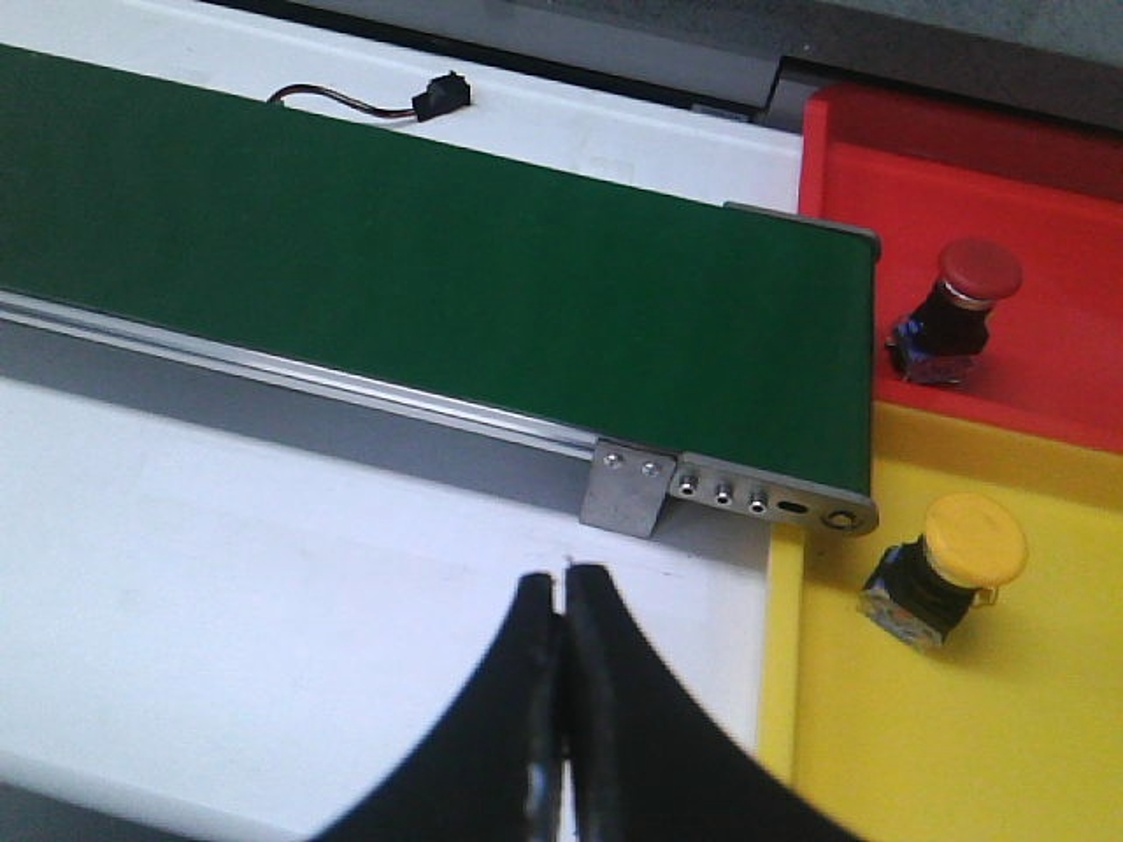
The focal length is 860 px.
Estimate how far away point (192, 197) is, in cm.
39.8
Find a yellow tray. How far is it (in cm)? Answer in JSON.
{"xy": [983, 739], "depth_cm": 35.4}
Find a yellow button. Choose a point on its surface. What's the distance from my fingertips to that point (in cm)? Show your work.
Where the fingertips would meet: pixel (578, 637), depth ~ 11.7 cm
Yellow button: pixel (948, 562), depth ~ 31.8 cm
Ahead = object depth - fingertip depth = 31.8 - 11.7 = 20.1 cm
Right of the fingertips ~ 14.0 cm
Down from the fingertips ~ 2.7 cm
Total distance = sqrt(ahead**2 + right**2 + down**2) = sqrt(20.1**2 + 14.0**2 + 2.7**2) = 24.6 cm
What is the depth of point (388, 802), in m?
0.066
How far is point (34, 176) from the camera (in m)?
0.400
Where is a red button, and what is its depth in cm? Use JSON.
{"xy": [957, 307], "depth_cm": 41.0}
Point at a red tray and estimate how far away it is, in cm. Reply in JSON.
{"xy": [1036, 176], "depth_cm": 55.9}
